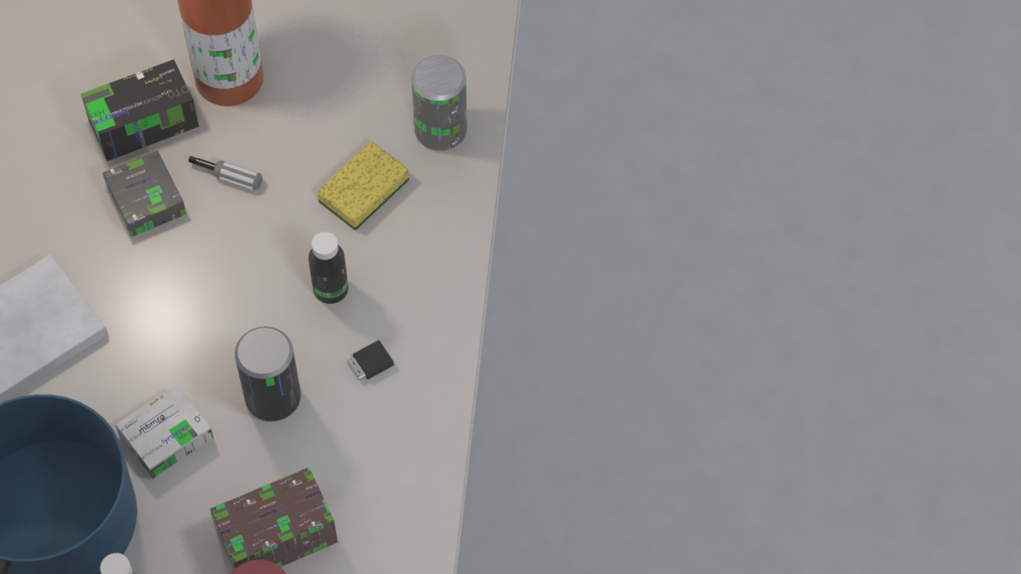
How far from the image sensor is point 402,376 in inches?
102.74

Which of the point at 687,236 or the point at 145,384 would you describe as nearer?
the point at 145,384

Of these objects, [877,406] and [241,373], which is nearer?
[241,373]

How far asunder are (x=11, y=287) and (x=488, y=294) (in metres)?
1.176

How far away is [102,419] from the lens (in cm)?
245.3

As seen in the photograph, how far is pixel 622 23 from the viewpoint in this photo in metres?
3.937

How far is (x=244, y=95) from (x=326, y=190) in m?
0.182

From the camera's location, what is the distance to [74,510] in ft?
8.271

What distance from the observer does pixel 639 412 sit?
11.717 ft

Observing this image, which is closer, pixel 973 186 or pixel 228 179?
pixel 228 179

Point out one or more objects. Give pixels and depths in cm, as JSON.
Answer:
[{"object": "bottle", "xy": [327, 269], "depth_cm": 258.4}]

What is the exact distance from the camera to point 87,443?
2557 millimetres

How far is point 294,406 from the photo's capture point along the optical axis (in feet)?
8.442

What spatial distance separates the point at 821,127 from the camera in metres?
3.835

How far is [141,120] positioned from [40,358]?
1.067 feet

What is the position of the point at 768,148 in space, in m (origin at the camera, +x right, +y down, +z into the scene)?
(0.445, -0.240, 3.814)

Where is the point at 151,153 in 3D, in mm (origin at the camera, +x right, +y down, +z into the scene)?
(-442, -165, 2719)

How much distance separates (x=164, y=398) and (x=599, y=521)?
43.06 inches
